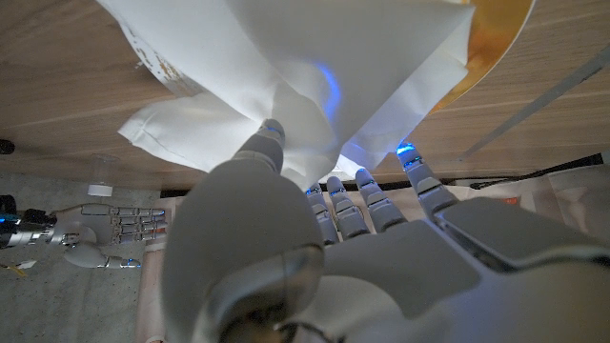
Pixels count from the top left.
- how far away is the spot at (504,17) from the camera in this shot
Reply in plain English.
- In this image, the depth of the spot at (504,17) is roughly 0.119 meters.
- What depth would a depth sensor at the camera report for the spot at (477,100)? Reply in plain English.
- The range from the camera to the spot at (477,100) is 0.227 meters.
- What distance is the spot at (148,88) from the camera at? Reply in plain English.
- In this image, the depth of the spot at (148,88) is roughly 0.215 meters.
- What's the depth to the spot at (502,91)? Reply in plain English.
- Looking through the camera, the spot at (502,91) is about 0.211 meters away.
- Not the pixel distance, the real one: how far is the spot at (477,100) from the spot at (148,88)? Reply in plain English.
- From the spot at (477,100) to the spot at (148,88) it is 0.346 meters.
